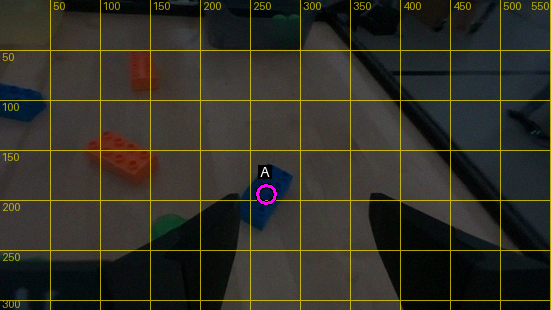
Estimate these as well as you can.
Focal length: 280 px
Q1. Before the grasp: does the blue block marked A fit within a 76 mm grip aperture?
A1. yep

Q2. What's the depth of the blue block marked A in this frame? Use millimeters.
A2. 262 mm

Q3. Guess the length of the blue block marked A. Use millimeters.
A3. 64 mm

